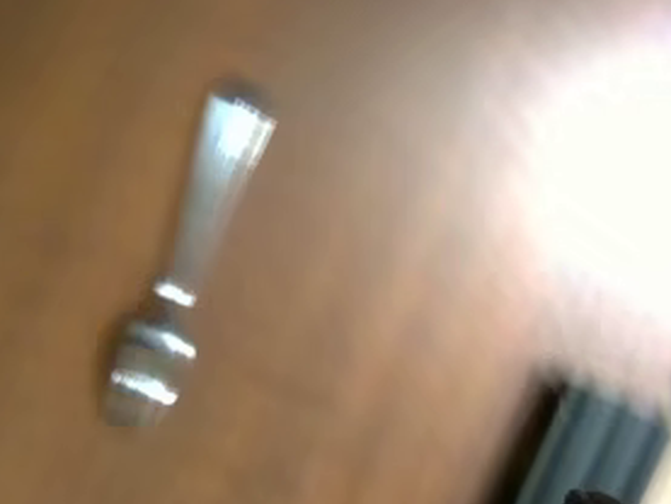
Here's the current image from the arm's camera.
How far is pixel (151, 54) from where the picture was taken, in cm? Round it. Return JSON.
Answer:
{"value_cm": 38}
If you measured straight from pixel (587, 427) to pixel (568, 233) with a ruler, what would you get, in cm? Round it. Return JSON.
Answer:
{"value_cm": 10}
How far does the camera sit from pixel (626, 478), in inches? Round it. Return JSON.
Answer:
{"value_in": 17}
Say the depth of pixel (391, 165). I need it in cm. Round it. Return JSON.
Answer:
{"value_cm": 41}
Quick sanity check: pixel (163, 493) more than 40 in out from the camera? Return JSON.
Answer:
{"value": false}
